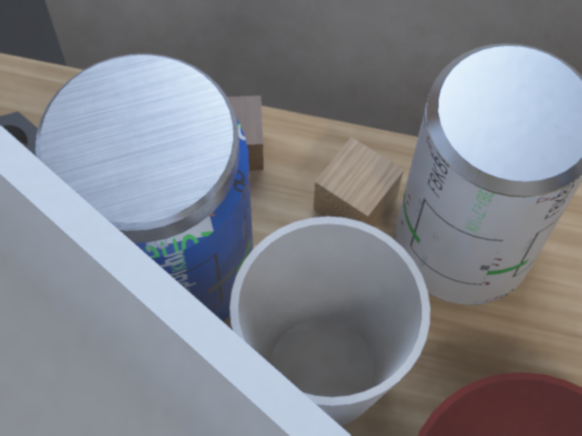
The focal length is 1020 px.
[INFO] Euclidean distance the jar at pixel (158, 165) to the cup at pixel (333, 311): 13.0 cm
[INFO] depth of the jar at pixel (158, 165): 36.6 cm
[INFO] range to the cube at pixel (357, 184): 46.9 cm
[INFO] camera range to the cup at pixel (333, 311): 46.0 cm
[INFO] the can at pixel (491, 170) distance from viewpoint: 36.8 cm
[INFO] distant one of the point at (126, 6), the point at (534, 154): The point at (126, 6)
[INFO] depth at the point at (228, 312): 46.2 cm
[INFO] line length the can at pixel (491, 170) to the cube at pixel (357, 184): 10.9 cm
